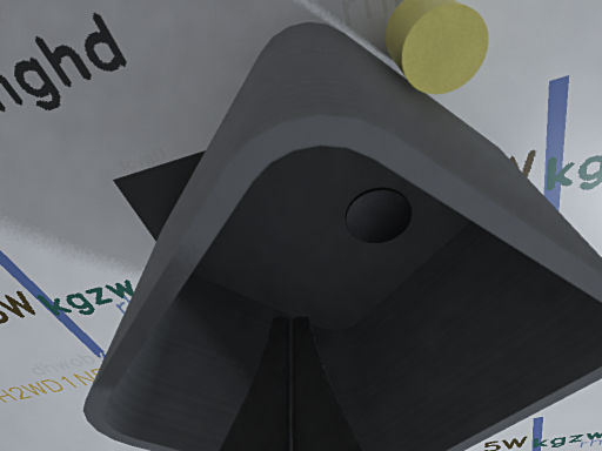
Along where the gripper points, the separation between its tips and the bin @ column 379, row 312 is 4.4 cm.
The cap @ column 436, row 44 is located 8.9 cm from the end effector's fingertips.
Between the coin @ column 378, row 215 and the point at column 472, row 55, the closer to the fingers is the coin @ column 378, row 215.
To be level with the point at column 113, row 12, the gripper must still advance 5.2 cm.
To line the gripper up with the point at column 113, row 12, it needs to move 5.1 cm left.
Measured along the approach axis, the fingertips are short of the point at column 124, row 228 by 5.3 cm.
